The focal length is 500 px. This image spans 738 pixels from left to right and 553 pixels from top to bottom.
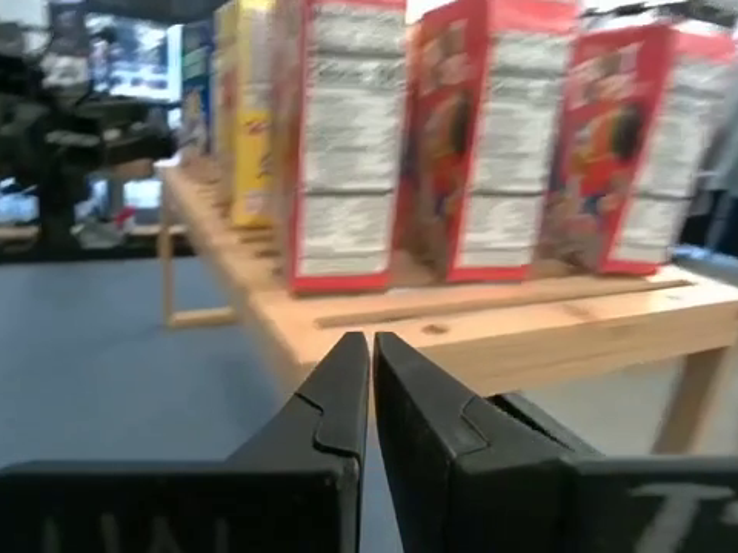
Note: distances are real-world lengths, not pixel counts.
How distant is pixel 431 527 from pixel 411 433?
0.01 metres

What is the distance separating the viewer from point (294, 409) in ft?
0.23

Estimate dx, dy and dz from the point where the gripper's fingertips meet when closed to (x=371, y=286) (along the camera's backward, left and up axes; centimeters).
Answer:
(-9.6, 0.2, 1.4)

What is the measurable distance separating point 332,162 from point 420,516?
0.14 m

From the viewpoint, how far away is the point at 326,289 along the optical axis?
198 millimetres

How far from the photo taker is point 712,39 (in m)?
0.25

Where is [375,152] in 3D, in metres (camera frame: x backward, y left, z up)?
(-0.191, -0.002, 0.047)

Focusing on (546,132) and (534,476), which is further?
(546,132)

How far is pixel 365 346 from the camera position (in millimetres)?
98

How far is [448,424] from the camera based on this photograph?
6.7 cm

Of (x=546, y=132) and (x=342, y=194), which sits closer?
(x=342, y=194)

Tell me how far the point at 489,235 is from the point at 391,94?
7.8 centimetres

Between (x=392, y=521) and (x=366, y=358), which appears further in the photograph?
(x=392, y=521)

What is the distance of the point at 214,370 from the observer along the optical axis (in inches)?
15.96

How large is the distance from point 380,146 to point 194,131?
0.28 metres

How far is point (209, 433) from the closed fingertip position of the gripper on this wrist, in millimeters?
270

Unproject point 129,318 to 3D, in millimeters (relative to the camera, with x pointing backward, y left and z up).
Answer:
(-461, 227, -40)

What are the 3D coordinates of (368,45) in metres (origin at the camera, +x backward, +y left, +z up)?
(-0.179, 0.000, 0.083)

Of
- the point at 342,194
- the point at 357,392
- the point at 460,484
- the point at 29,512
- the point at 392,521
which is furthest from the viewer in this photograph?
the point at 392,521

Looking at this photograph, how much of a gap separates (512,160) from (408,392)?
16.8 centimetres

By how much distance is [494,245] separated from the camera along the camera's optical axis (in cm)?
22.9

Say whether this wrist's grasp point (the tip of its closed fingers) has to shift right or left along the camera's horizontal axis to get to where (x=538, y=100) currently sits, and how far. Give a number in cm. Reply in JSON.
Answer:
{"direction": "right", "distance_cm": 6.8}

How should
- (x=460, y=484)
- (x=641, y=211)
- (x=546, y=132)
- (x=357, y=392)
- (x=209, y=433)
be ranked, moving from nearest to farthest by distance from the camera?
(x=460, y=484) < (x=357, y=392) < (x=546, y=132) < (x=641, y=211) < (x=209, y=433)

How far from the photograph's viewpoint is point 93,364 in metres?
0.39

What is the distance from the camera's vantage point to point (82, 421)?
1.074ft

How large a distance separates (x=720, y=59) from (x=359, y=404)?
277 mm

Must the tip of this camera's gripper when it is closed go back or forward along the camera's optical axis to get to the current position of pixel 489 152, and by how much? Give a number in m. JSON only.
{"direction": "forward", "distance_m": 0.105}
